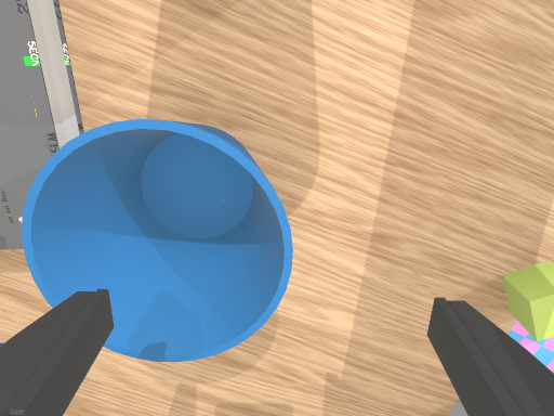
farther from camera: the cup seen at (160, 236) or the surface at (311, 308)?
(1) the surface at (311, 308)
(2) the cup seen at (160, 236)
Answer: (1)
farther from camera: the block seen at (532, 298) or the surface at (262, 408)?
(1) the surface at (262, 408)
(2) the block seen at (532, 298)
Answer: (1)
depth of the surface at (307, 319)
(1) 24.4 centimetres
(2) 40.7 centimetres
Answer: (1)
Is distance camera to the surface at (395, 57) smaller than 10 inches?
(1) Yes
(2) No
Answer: (1)
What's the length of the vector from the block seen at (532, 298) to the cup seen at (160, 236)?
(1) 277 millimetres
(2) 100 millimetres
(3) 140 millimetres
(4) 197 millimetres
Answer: (4)
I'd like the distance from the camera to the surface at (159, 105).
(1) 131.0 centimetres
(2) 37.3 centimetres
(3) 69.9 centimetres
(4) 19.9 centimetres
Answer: (4)
